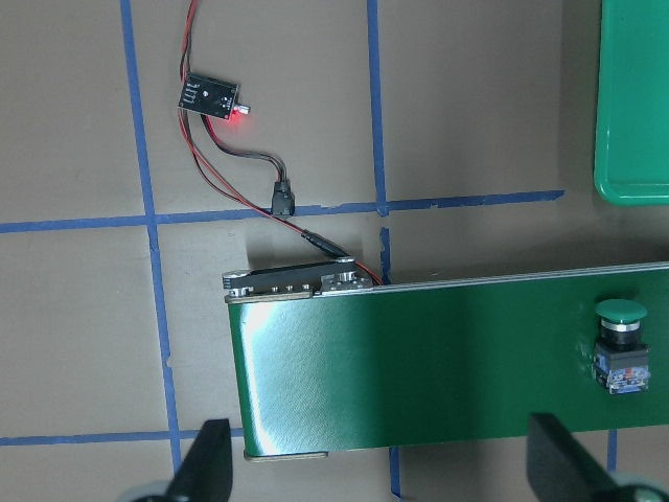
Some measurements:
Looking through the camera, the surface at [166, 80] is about 0.483 m away.
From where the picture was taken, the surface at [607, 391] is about 0.446 m away.
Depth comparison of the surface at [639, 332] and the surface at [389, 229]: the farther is the surface at [389, 229].
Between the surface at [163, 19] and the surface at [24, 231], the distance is 0.262 m.
